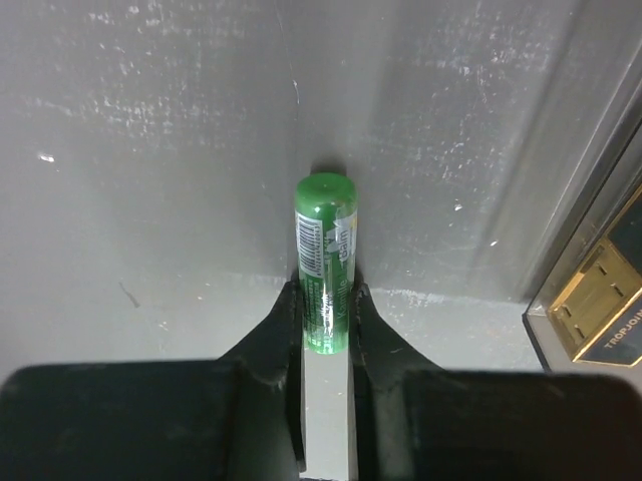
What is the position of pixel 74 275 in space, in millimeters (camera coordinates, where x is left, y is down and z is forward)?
(98, 13, 151)

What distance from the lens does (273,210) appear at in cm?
13.0

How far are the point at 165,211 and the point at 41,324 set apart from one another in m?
0.093

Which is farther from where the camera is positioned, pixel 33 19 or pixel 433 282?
pixel 433 282

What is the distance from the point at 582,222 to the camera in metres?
0.130

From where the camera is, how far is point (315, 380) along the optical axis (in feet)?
0.628

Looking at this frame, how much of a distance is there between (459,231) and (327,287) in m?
0.049

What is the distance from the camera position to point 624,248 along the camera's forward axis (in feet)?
0.383

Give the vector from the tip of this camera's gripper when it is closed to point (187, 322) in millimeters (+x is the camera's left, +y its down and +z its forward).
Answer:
(60, 15, 18)

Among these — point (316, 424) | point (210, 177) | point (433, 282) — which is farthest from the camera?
point (316, 424)

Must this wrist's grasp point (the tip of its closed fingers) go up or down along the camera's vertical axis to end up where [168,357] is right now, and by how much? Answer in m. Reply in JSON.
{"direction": "down", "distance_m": 0.035}

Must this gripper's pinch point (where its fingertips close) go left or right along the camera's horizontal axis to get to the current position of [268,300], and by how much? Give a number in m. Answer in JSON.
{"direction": "left", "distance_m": 0.024}

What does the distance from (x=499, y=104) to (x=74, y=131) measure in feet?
0.401

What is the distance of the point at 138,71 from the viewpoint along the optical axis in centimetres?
10.4

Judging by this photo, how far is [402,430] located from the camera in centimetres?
4.2

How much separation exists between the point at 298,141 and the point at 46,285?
12.1cm

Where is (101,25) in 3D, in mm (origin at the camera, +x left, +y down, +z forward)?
(56, -54, 97)

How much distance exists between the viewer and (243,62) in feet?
0.334

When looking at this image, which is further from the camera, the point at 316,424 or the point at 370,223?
the point at 316,424

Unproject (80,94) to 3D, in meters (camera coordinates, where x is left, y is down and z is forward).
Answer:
(0.068, -0.041, 0.108)

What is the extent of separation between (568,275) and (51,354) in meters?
0.225

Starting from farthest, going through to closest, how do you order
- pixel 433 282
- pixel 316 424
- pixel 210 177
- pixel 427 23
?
pixel 316 424 > pixel 433 282 > pixel 210 177 > pixel 427 23

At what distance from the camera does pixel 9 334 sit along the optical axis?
6.89 inches

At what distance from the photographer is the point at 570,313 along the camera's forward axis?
136mm

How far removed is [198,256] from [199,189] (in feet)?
0.094

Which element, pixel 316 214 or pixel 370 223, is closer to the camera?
pixel 316 214

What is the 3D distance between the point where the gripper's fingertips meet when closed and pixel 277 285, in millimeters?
20
